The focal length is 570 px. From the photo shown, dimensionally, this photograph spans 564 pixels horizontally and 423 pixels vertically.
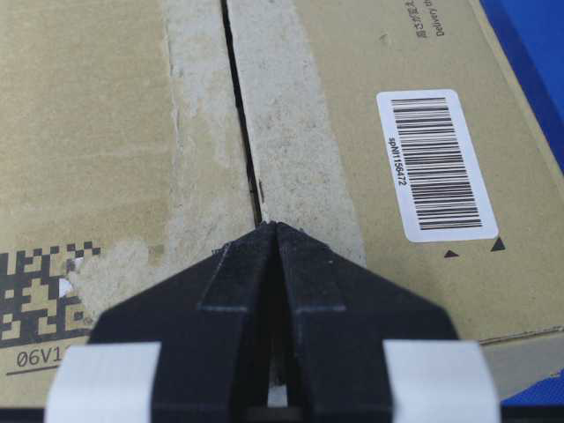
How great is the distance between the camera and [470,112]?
0.175m

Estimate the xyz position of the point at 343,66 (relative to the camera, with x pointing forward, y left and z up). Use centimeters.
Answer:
(18.3, -2.1, 4.9)

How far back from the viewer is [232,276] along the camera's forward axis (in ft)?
0.386

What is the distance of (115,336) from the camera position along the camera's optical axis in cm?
8.8

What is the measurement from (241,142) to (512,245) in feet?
0.264

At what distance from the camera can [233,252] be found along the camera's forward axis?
0.130 metres

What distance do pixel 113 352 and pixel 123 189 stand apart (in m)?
0.085

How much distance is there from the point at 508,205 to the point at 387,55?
6.3 centimetres

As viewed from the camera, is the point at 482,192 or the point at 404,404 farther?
the point at 482,192

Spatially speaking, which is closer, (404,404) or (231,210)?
(404,404)

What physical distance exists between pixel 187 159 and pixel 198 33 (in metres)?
0.051

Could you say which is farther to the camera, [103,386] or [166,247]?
[166,247]

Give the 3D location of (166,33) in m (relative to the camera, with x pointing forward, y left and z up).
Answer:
(0.189, 0.037, 0.062)

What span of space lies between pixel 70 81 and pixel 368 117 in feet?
0.307

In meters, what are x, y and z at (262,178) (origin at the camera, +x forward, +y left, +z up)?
(0.162, 0.005, 0.012)

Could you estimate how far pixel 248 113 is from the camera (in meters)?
0.173

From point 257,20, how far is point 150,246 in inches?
3.49

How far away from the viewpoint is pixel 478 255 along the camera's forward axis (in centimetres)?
15.2

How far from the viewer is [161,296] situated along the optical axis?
10.5cm

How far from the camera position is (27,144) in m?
0.169

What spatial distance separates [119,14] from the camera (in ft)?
0.635
